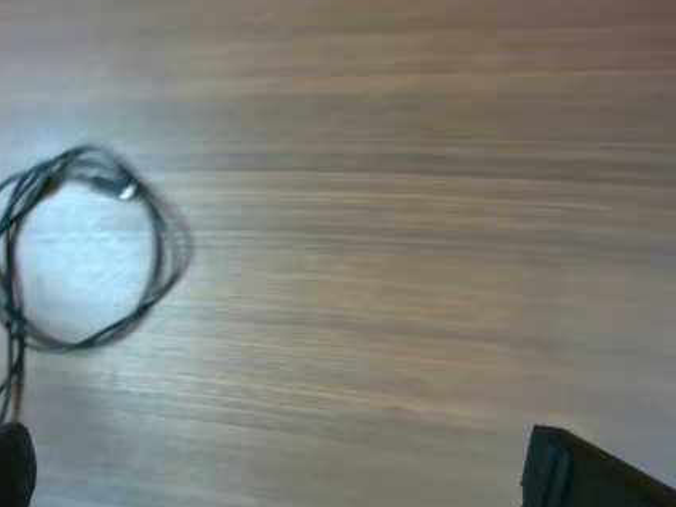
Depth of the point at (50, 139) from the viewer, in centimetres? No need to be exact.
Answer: 36 centimetres
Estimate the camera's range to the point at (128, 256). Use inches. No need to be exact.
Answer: 14 inches
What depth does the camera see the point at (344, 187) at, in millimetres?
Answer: 337 millimetres
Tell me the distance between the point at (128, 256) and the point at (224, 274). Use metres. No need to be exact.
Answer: 0.07 metres
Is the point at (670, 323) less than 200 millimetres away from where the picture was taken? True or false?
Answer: False
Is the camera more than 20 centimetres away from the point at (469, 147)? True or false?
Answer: True
